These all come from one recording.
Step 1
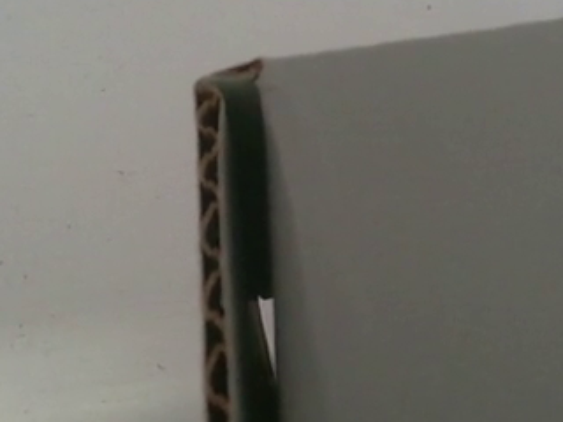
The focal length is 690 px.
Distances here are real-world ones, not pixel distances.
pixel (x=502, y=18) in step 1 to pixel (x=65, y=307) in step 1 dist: 7 inches
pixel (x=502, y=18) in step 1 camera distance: 10 inches
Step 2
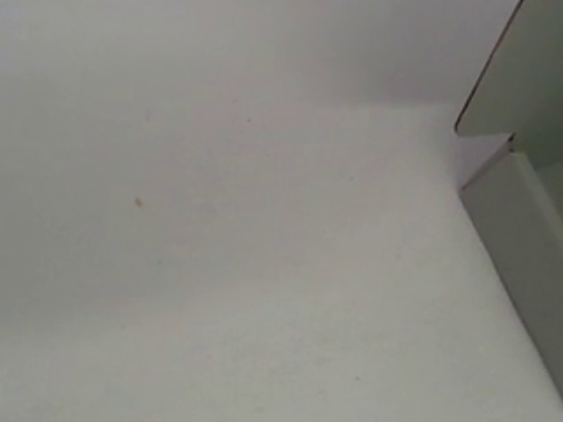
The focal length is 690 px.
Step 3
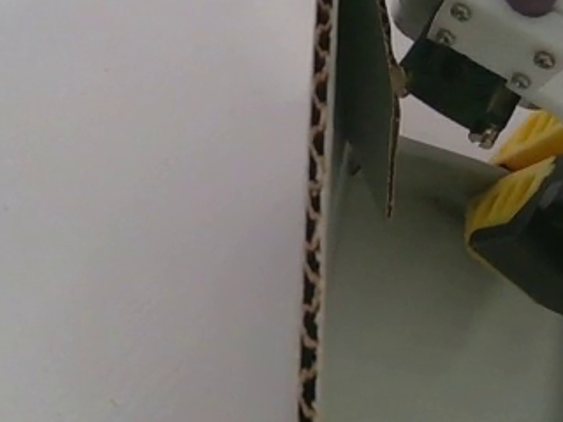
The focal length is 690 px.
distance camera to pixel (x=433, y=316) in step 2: 11 inches
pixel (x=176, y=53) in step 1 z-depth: 8 inches
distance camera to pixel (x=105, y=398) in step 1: 7 inches
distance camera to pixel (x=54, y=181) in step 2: 10 inches
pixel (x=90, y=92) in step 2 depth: 11 inches
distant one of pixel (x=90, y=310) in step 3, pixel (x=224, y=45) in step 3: pixel (x=224, y=45) in step 3
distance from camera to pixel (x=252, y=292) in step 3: 9 inches
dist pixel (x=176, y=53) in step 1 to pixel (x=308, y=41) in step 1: 2 inches
